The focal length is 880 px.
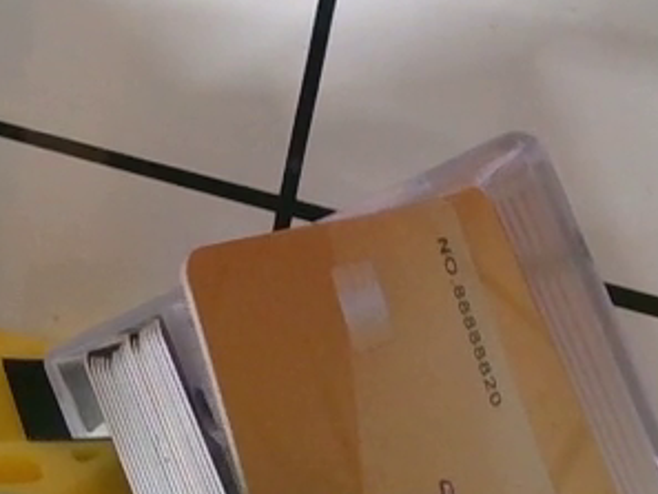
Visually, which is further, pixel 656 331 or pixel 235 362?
pixel 656 331

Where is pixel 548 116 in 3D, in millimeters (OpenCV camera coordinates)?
(41, -25, 168)

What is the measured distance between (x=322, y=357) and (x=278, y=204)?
0.09m

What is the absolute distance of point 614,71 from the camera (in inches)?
6.41

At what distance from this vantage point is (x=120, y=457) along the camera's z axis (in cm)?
14.1

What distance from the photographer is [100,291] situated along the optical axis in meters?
0.21

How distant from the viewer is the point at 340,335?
0.10 metres

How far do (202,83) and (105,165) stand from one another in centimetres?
3.2

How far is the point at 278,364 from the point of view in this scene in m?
0.10

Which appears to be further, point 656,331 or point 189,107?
point 189,107

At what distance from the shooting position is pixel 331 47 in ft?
0.60

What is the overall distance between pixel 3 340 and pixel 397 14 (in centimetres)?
11.3

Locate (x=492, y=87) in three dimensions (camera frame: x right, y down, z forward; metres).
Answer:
(0.032, -0.031, 0.171)

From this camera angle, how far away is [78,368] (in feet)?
0.49

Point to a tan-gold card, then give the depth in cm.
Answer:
[397, 375], 10.9 cm

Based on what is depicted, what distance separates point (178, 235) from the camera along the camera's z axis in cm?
20.0

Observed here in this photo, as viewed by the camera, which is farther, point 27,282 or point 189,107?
point 27,282
